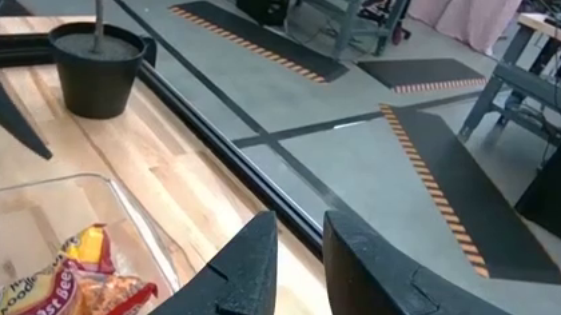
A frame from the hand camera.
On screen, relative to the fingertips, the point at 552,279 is lower.
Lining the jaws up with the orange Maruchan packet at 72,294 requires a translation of 14.7cm to the left and 13.8cm down.
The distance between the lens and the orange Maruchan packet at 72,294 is 30.2cm.
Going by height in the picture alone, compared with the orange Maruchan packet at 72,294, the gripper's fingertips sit higher.
